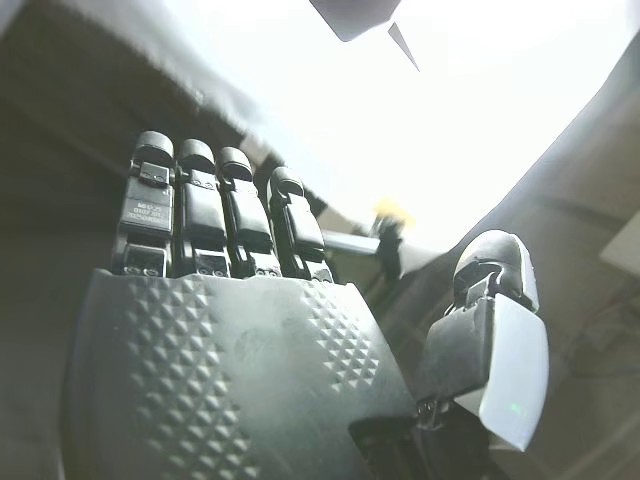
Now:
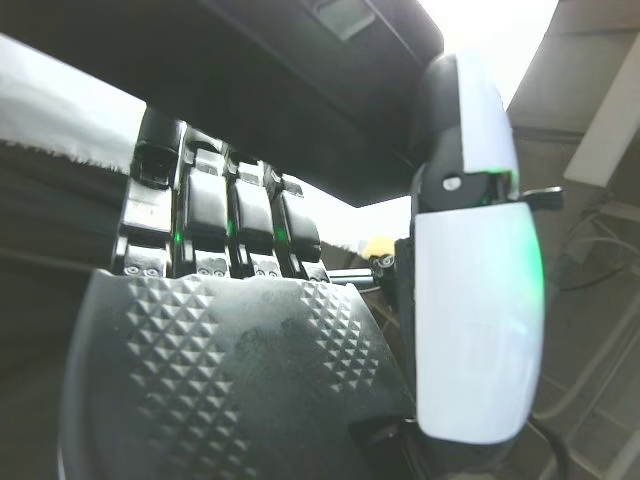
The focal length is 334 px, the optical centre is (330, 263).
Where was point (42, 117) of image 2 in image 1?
[138, 12]
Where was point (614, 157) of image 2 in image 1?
out of view
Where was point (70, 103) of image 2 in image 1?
[164, 7]
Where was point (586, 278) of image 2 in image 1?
[602, 368]
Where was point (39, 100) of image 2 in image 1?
out of view
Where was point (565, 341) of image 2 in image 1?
[566, 429]
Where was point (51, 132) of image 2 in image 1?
[141, 28]
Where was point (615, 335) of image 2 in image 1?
[622, 436]
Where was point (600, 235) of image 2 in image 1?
[625, 326]
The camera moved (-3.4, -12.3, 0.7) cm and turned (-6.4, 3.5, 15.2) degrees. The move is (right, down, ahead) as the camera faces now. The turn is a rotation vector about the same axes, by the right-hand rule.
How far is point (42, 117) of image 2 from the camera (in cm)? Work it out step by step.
In image 1: (138, 12)
Lens distortion: too large to triangulate
Depth by eye ≈ 34.3 cm
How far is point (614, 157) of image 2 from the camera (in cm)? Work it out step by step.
In image 1: out of view, so can't triangulate
Depth by eye ≈ 171.3 cm
